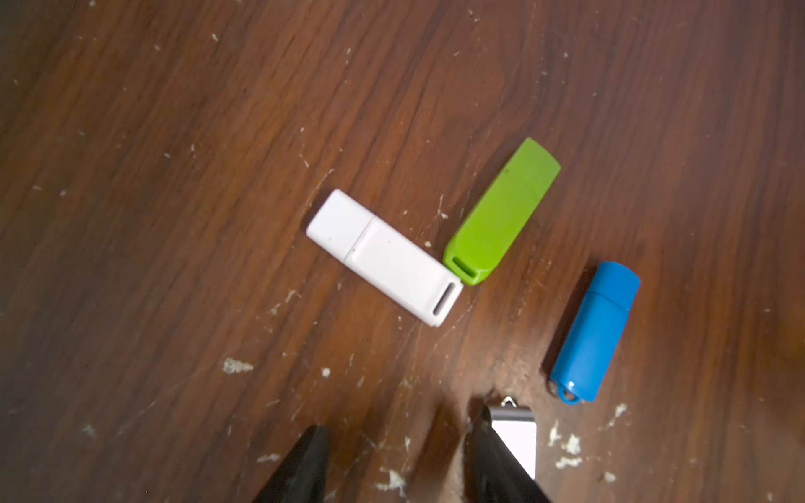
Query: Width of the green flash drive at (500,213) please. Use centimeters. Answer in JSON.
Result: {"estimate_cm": 1.9}
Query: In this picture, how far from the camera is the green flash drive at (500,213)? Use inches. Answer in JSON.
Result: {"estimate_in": 4.2}
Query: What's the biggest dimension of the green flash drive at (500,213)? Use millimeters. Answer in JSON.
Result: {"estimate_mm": 60}
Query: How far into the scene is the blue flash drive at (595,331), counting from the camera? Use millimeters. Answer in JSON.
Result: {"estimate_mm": 109}
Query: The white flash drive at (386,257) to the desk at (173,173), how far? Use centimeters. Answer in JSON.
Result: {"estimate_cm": 7.9}
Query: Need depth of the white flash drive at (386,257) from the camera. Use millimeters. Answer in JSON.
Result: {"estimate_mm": 98}
